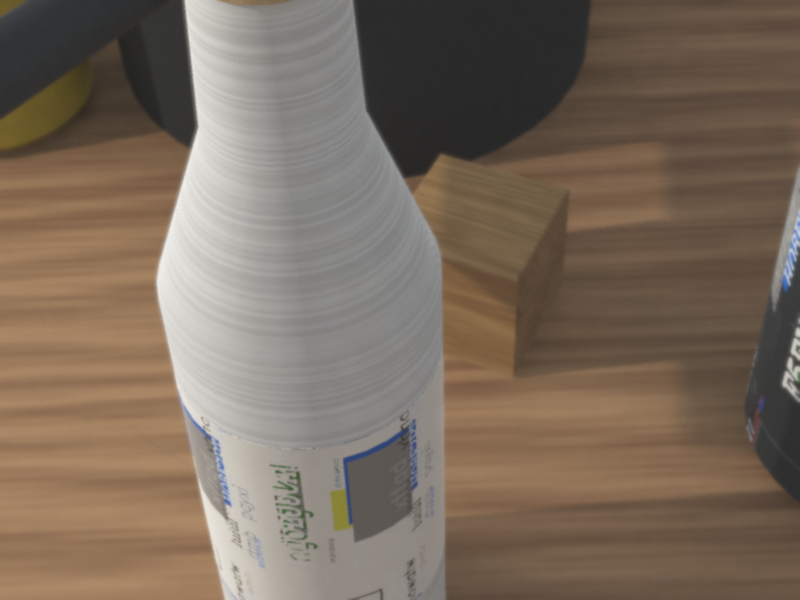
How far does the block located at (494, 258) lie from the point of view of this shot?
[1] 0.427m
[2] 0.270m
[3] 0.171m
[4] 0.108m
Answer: [1]
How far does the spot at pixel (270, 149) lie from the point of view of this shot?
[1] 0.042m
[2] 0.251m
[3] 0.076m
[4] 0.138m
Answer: [2]
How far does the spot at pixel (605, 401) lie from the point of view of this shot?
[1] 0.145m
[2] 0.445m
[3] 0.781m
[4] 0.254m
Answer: [2]
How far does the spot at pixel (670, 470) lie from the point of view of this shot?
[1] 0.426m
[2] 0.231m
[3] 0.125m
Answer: [1]
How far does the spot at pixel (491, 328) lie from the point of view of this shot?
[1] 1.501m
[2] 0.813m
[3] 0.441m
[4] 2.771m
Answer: [3]
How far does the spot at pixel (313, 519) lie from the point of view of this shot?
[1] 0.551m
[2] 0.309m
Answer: [2]
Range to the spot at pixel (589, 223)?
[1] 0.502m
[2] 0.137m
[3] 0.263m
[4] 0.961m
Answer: [1]
